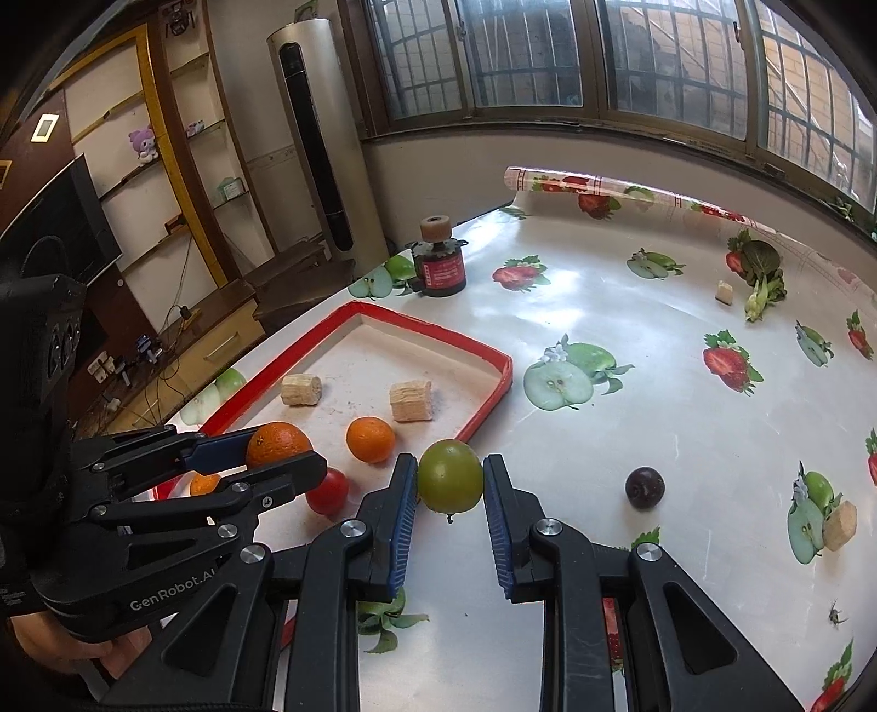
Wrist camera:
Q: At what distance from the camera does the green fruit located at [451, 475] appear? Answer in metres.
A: 0.106 metres
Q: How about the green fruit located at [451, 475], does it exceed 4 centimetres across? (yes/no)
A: no
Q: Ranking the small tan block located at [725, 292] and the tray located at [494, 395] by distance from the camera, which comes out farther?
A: the small tan block
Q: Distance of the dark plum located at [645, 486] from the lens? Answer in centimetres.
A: 17.5 centimetres
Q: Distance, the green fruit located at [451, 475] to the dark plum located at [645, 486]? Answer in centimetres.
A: 14.5 centimetres
